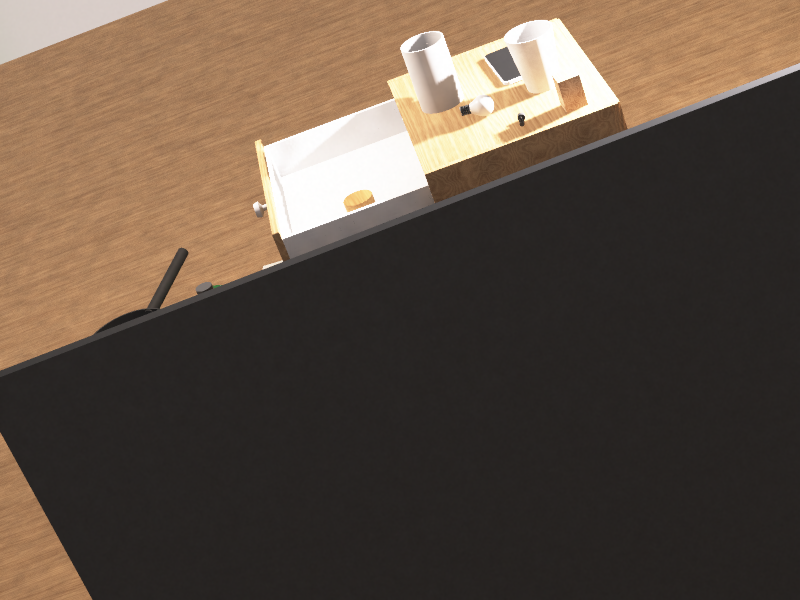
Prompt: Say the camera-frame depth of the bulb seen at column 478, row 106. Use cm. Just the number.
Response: 270

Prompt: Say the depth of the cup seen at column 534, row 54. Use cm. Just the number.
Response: 269

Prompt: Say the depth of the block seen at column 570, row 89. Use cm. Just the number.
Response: 262

